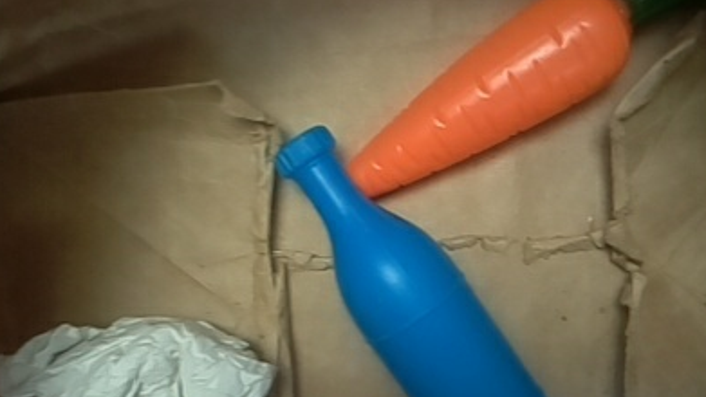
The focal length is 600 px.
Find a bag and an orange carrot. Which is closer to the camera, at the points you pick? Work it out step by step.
Bag: pixel (83, 206), depth: about 17.8 cm
Orange carrot: pixel (502, 85), depth: about 15.5 cm
Depths: 15.5 < 17.8
Closer to the camera: orange carrot
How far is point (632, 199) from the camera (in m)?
0.170
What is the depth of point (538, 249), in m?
0.180
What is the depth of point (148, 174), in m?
0.176
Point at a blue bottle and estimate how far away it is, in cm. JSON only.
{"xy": [423, 318], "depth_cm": 15.3}
